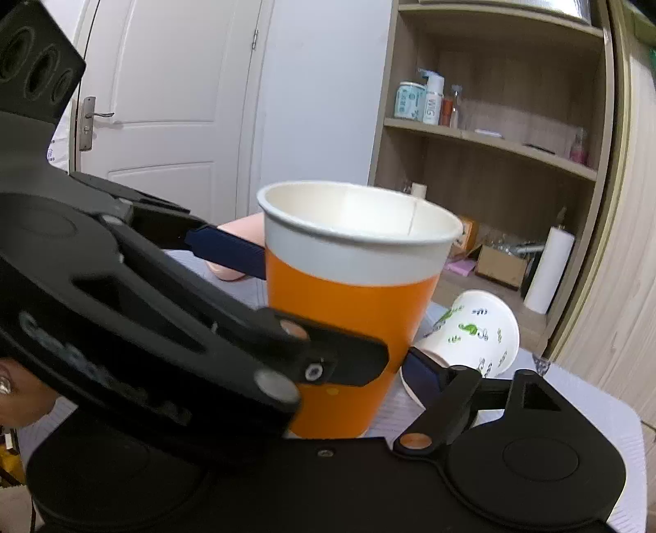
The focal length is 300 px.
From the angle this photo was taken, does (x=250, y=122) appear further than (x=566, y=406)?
Yes

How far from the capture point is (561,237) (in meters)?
0.454

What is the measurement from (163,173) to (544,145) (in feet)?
4.287

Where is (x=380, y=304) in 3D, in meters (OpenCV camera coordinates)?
(0.018, 0.006, 0.095)

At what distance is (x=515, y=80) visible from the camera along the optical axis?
54.7cm

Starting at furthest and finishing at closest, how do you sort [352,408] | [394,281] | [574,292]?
[574,292] → [352,408] → [394,281]

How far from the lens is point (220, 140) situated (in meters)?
1.182

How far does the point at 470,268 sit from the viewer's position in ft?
2.129

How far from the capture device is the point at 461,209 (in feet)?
2.541

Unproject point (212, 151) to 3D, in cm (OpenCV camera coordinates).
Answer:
(-48.5, -58.2, 118.0)

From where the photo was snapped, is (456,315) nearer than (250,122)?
Yes

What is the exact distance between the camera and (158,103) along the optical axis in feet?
2.906

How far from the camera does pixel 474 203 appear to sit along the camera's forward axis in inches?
29.30

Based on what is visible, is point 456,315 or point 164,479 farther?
point 456,315

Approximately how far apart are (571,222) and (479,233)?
0.279 metres

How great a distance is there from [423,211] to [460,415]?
0.102 meters

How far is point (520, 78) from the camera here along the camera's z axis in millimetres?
537

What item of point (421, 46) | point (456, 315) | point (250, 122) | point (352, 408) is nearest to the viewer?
point (352, 408)

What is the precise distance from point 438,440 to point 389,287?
4.9 cm

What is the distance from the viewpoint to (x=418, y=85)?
0.528 metres

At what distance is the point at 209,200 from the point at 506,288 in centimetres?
121.7

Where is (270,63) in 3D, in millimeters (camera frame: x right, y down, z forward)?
(-241, -1016, 1116)
